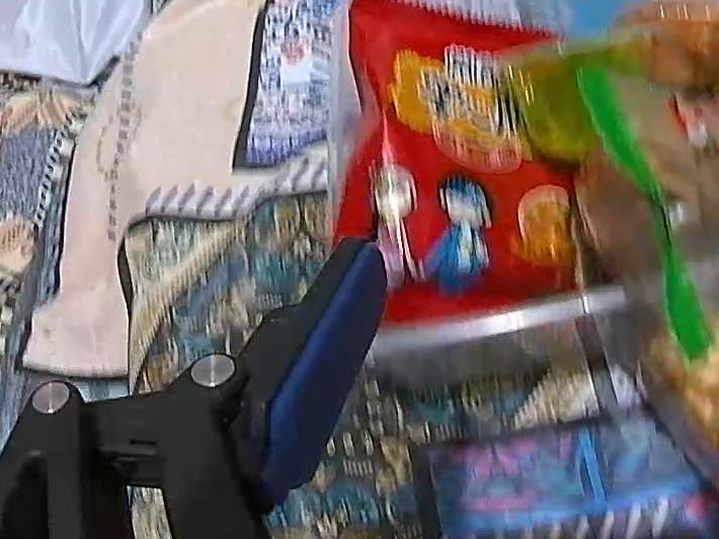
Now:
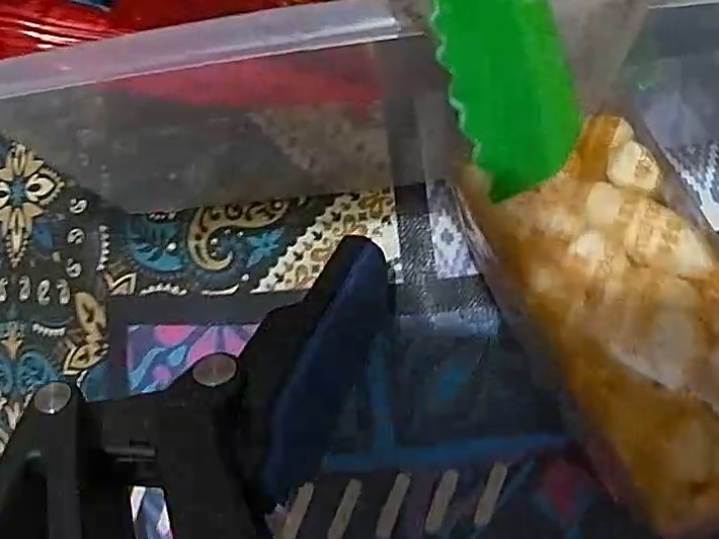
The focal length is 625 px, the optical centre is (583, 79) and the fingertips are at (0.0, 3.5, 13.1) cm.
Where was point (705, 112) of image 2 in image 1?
out of view
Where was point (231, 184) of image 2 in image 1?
[487, 369]
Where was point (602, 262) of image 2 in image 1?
[717, 385]
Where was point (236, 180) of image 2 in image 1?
[491, 366]
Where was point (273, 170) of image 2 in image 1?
[516, 359]
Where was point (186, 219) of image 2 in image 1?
[457, 390]
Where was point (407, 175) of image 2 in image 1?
[594, 352]
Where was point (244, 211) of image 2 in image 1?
[496, 382]
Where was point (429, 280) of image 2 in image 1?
[614, 407]
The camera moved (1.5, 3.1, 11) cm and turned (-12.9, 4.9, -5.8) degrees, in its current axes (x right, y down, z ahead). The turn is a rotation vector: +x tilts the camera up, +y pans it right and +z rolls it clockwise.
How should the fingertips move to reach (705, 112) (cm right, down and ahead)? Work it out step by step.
In image 1: out of view, so can't triangulate
Depth by eye ≈ 12.8 cm
Right of the camera = (x - centre x) * depth / focal length = (705 - 583) * 12.8 / 625 = 2.5 cm
Down from the camera = (y - centre y) * depth / focal length = (112 - 79) * 12.8 / 625 = 0.7 cm
From the fingertips = (right, down, depth) - fingertips = (2.5, 0.7, 12.8) - (0.0, 3.5, 13.1) = (2.5, -2.8, -0.3) cm
If I closed now, would that point be between the fingertips? no
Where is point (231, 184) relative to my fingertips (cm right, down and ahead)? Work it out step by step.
In image 1: (487, 369)
Lens distortion: too large to triangulate
Depth by eye ≈ 11.5 cm
Right of the camera ≈ -7.4 cm
Down from the camera ≈ 2.2 cm
From the fingertips = (right, down, depth) - fingertips = (-7.4, 2.2, 11.5) - (0.0, 3.5, 13.1) = (-7.4, -1.3, -1.6) cm
If I closed now, would that point be between the fingertips? no
